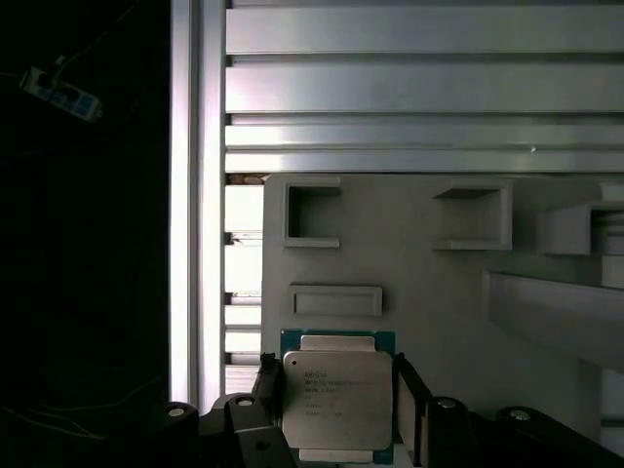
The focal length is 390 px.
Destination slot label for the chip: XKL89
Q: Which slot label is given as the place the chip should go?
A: The chip should go to the slot labelled XKL89.
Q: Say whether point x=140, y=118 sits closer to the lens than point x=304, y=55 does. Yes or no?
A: no
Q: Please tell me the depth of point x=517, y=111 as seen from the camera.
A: 252 millimeters
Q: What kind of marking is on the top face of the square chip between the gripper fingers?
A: Small lines of printed text
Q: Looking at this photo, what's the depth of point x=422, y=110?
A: 254 millimeters
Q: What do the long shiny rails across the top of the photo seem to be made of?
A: They seem to be made of metal, probably aluminium.
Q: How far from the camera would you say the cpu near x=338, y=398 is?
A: 143 millimeters
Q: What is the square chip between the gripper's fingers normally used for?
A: It is a processor, normally used to run programs and do calculations in a computer.
